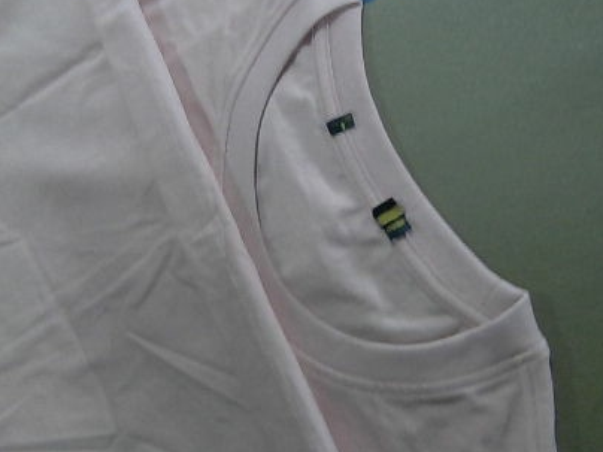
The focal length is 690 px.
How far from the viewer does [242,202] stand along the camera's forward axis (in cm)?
32.4

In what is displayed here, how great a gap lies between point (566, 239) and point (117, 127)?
0.733 ft

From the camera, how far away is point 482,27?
296mm

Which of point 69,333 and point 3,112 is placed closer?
point 69,333

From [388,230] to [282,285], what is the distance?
0.178 ft

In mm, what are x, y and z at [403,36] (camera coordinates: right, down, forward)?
(46, -86, 308)

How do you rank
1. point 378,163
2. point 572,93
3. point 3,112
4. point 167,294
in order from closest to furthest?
point 572,93, point 378,163, point 167,294, point 3,112

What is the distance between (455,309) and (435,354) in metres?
0.020

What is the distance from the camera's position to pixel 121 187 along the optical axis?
1.145 ft

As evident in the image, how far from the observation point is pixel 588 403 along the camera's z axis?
26.3 cm

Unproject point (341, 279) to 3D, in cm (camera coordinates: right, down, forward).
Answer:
(1.7, 2.3, 30.3)

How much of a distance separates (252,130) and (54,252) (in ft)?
0.398

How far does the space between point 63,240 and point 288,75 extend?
14.2cm

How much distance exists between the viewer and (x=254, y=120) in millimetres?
328

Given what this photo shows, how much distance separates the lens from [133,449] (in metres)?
0.326

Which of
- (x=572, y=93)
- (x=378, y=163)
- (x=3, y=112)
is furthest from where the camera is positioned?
(x=3, y=112)

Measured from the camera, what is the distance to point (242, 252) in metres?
0.320

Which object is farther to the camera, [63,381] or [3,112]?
[3,112]

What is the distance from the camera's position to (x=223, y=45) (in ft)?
1.116

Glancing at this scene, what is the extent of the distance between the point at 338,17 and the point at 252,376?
170mm

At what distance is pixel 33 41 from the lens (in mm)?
382

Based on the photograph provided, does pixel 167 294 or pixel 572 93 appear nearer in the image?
pixel 572 93

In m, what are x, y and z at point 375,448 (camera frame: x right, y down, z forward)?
(0.031, 0.092, 0.288)
